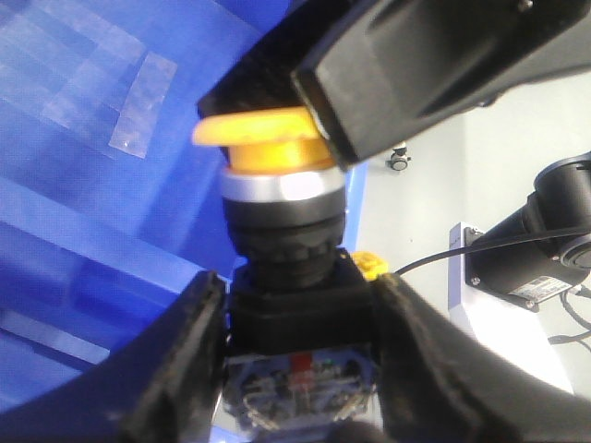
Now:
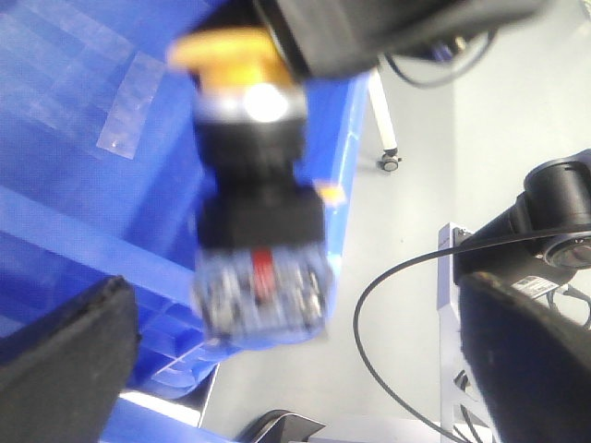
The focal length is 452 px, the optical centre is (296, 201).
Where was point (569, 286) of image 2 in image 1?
[582, 286]
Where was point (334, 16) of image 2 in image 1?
moved
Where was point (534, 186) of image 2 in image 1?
[545, 186]
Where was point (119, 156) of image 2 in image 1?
[131, 155]
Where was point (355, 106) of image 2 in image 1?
hidden
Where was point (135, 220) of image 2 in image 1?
[147, 219]
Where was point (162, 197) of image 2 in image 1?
[174, 196]
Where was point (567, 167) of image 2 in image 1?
[579, 166]
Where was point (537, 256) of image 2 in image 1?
[553, 258]
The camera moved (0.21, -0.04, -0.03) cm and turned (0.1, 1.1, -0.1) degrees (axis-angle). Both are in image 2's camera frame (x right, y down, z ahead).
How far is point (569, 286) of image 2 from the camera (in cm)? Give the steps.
Same point in image 1: (582, 286)
Lens distortion: small
Corrected for the turn = (582, 286) rotated by (-0.1, -1.1, 0.1) degrees = (570, 286)
Disparity in x = 570 - 569 = 1 px, too small to triangulate
Estimated depth ≈ 52.9 cm
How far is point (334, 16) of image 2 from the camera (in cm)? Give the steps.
Same point in image 1: it moved, so can't triangulate
Estimated depth ≈ 10.3 cm
